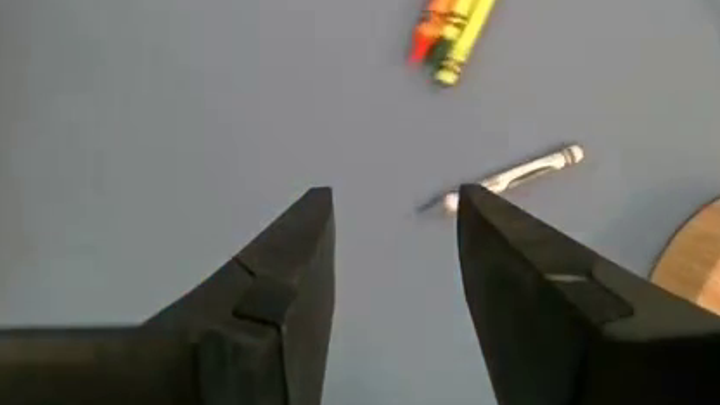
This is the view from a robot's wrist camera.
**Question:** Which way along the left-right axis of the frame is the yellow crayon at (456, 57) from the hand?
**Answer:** Right.

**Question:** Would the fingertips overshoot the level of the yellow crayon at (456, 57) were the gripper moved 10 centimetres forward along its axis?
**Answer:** No.

